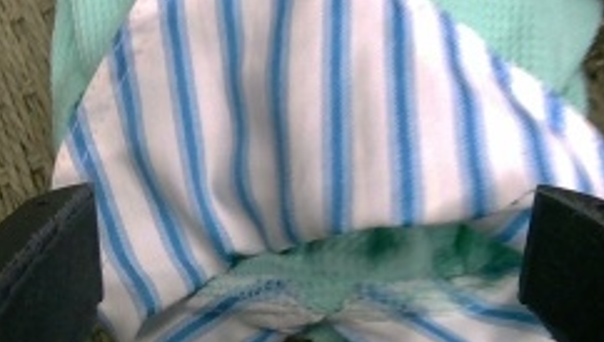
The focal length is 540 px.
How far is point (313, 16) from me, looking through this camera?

Approximately 10.6 cm

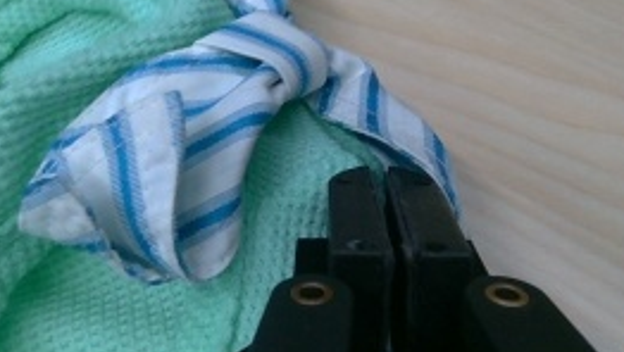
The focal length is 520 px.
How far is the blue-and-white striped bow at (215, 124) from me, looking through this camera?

Approximately 9.6 cm

